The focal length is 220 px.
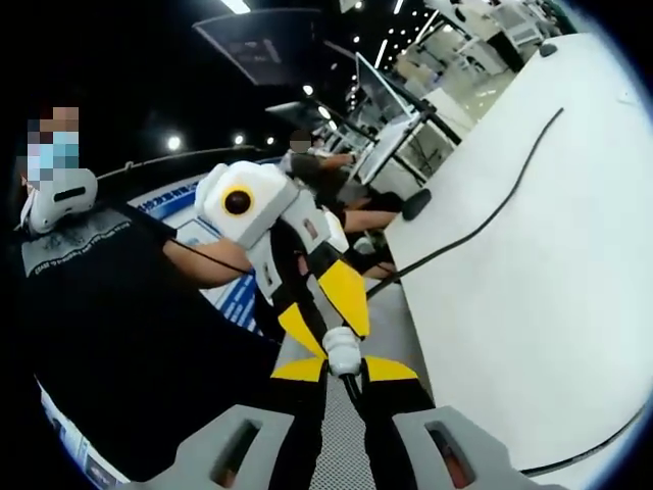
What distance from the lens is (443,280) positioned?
0.302 meters

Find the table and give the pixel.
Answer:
[532, 285]

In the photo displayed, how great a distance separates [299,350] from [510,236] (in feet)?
1.079

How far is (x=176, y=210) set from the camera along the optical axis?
1.557m

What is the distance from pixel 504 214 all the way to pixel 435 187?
0.272 meters

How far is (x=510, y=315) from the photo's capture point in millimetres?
167

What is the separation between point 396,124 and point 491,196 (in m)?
0.509

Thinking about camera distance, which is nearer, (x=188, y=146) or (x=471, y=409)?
(x=471, y=409)

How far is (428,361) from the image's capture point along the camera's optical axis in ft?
0.760

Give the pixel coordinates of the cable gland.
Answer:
(343, 349)

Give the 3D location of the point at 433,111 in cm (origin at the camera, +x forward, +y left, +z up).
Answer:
(53.2, -31.3, 45.5)

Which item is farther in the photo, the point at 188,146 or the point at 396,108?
the point at 188,146

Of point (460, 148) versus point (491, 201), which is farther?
point (460, 148)

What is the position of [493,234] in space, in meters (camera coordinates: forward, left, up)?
(0.252, -0.229, 0.028)

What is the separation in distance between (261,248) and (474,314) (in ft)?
0.809

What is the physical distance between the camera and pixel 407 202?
0.522 meters

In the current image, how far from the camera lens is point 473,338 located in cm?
19.6

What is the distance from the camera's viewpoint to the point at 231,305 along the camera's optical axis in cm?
145.4

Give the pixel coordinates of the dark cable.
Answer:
(354, 390)

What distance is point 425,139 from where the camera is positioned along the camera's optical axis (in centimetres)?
183.0
